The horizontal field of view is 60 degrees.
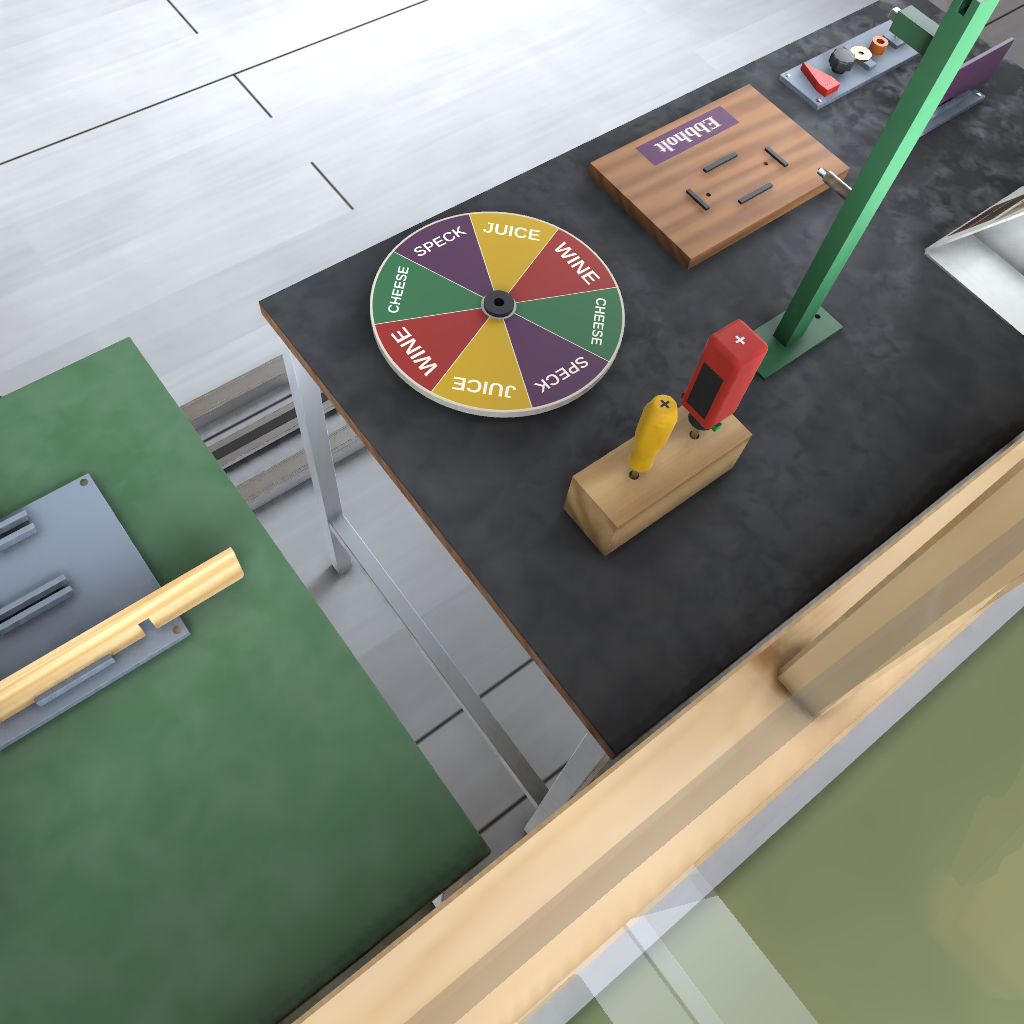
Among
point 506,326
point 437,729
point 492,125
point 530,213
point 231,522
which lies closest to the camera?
point 231,522

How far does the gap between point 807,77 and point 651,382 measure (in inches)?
24.33

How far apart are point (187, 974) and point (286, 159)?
77.85 inches

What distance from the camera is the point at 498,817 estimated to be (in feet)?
5.06

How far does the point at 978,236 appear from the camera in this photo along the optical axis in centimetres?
120.1

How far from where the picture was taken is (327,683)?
816mm

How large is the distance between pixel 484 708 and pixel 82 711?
2.316 ft

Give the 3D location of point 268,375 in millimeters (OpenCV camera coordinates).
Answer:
(-509, -285, 1871)

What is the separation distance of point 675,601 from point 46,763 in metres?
0.60

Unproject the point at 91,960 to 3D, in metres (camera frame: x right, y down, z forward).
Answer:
(-0.329, 0.351, 0.701)

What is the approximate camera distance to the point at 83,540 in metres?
0.85

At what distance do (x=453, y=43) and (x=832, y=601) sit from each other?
7.210 feet

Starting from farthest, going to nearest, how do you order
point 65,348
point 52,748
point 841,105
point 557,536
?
point 65,348
point 841,105
point 557,536
point 52,748

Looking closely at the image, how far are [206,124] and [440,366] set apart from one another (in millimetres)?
1635

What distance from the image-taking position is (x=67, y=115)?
222.2 cm

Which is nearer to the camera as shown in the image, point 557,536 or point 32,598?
point 32,598

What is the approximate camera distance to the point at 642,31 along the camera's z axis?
2.56m

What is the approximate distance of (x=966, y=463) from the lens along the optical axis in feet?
3.40

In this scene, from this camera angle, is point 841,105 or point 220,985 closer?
point 220,985

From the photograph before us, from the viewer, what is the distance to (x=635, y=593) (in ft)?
3.04

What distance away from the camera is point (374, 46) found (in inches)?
95.93

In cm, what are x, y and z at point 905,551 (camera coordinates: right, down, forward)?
(37.2, 3.7, 84.6)

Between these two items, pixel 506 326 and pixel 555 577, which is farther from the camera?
pixel 506 326
